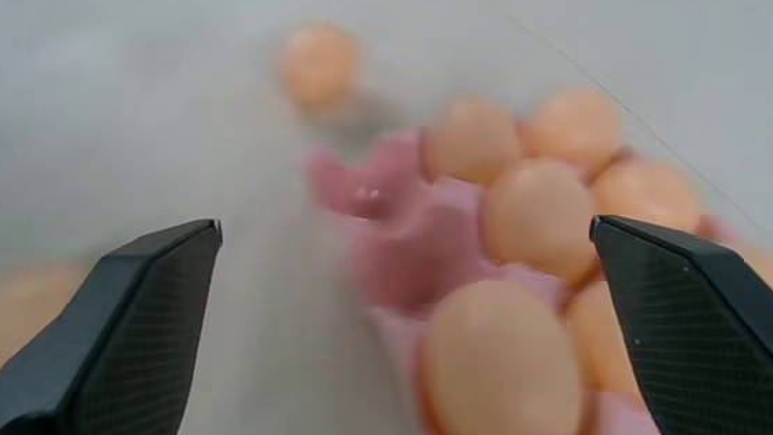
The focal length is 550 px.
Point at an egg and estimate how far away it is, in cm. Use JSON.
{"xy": [502, 371], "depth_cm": 13.3}
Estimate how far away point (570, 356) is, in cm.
13.8
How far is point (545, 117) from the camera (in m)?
0.244
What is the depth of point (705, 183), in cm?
28.6
